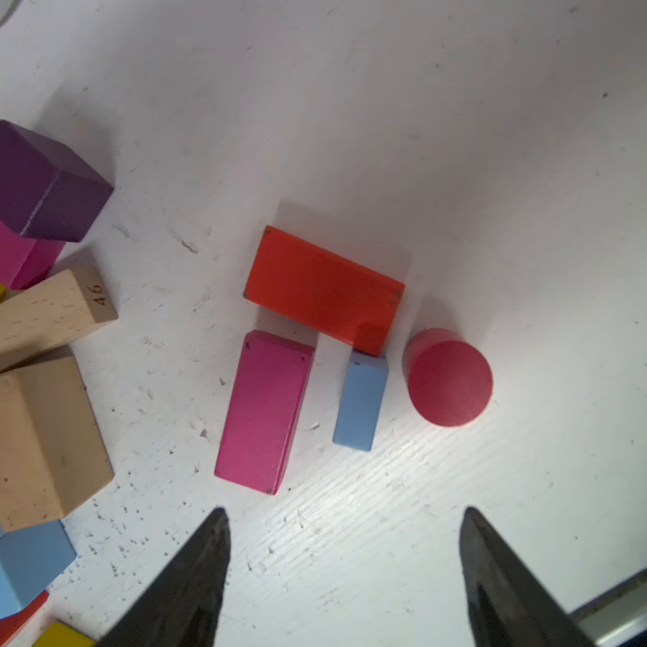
Input: When the red cylinder located at [447, 381] is pulled away from the red bar located at [323, 289], which side of the red cylinder located at [447, 381] goes last, right or left?
Output: left
Input: Suppose the purple cube located at [39, 182] gets packed so it sits right over the small blue bar located at [361, 400]. In the photo, does the purple cube located at [39, 182] move left or right?
Output: right
Input: Which is nearer the left edge of the frame, the purple cube located at [39, 182] or the magenta bar located at [264, 412]?
Output: the purple cube
Input: Dragging the red cylinder located at [447, 381] to the left in the image: away from the centre or toward the centre?
Output: toward the centre
